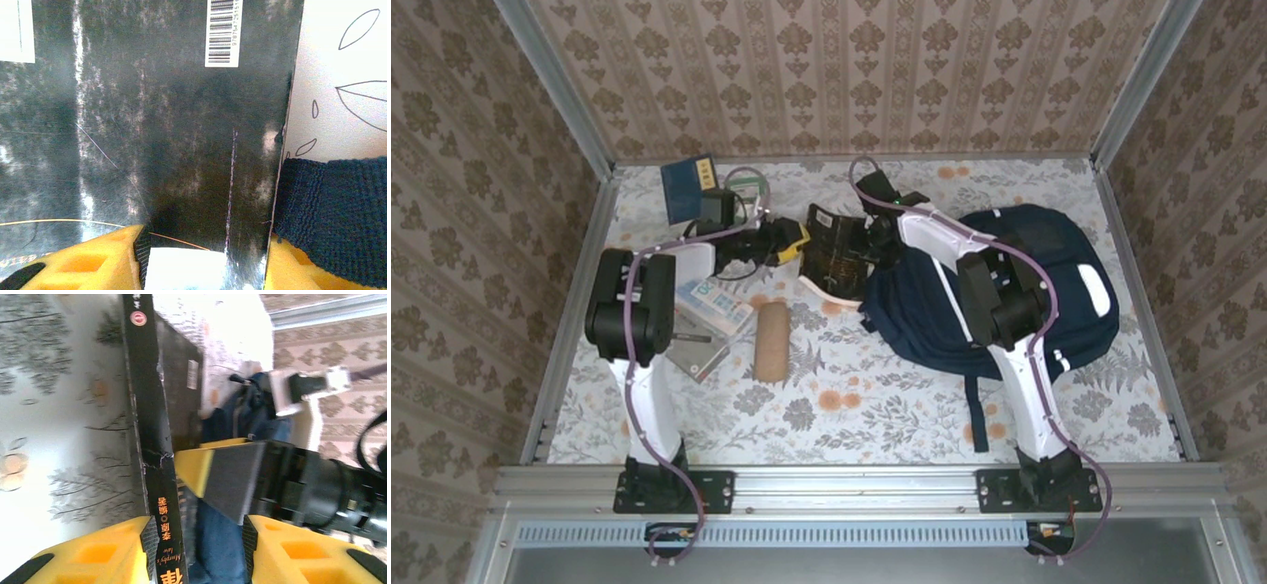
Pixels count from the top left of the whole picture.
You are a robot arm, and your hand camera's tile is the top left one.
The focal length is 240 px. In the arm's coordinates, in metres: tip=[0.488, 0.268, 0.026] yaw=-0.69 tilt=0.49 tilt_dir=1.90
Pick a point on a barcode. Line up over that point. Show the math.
Barcode: at (222, 30)
Where the gripper would land: (198, 234)
Gap right in the picture ~ 0.013 m
Gap up in the picture ~ 0.073 m
Picture right, in the arm's axes = (cos(yaw), sin(yaw)) = (cos(-0.69), sin(-0.69)) = (0.771, -0.637)
Picture up, in the arm's axes = (-sin(yaw), cos(yaw)) = (0.637, 0.771)
Move = gap right * picture right + gap up * picture up = 0.013 * (0.771, -0.637) + 0.073 * (0.637, 0.771) = (0.057, 0.048) m
Goal = tip + move = (0.488, 0.268) + (0.057, 0.048) = (0.545, 0.316) m
Distance to move = sqrt(0.057**2 + 0.048**2) = 0.075 m
Already lined up (within 0.02 m)? 0.075 >= 0.02, so no
